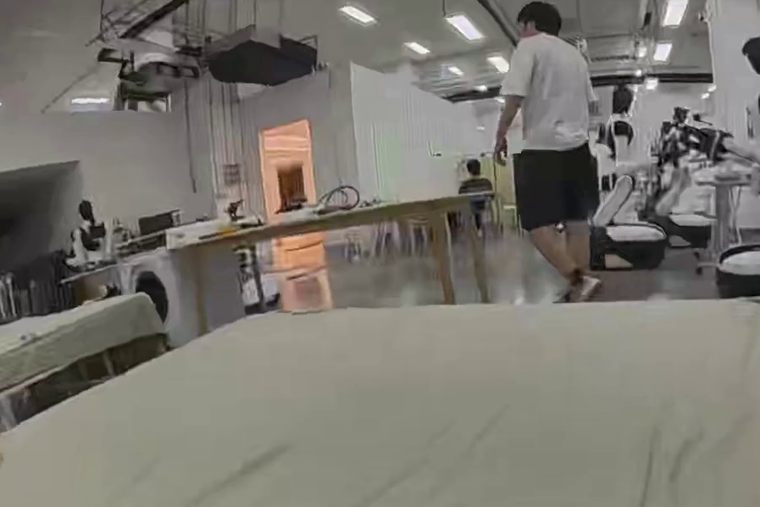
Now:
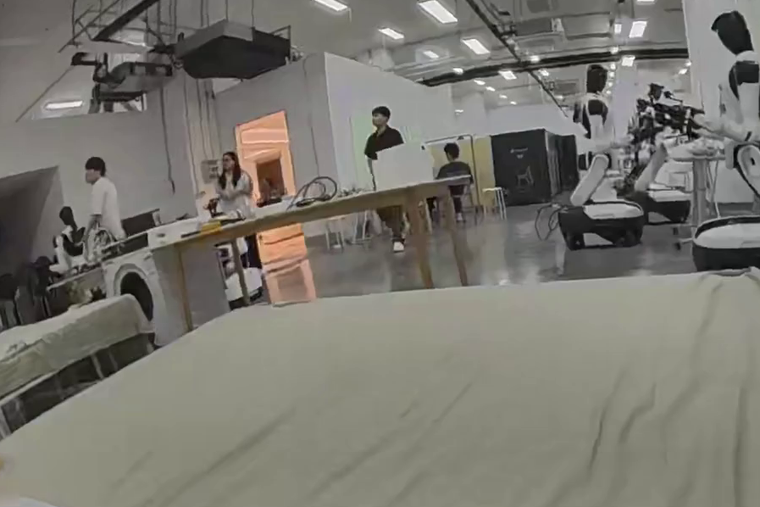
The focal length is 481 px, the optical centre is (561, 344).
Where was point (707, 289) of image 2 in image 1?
[744, 316]
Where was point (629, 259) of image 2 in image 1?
[649, 282]
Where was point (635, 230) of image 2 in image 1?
[656, 253]
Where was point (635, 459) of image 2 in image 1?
[690, 497]
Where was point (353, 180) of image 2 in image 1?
[375, 191]
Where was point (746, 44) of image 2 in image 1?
out of view
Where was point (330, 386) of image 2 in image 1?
[352, 402]
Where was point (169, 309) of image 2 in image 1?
[184, 309]
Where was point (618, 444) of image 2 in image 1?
[670, 480]
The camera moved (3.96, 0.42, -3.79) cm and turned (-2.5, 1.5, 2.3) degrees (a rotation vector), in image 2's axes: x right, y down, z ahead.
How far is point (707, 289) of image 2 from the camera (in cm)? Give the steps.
In image 1: (744, 316)
Lens distortion: too large to triangulate
Depth by eye ≈ 101.8 cm
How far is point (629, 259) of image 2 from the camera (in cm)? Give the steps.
In image 1: (649, 282)
Lens distortion: small
With the camera's turn undone = (649, 282) rotated by (2.5, -1.5, -2.3) degrees = (634, 258)
Disparity in x = 634 - 629 = 5 px, too small to triangulate
Depth by eye ≈ 365.0 cm
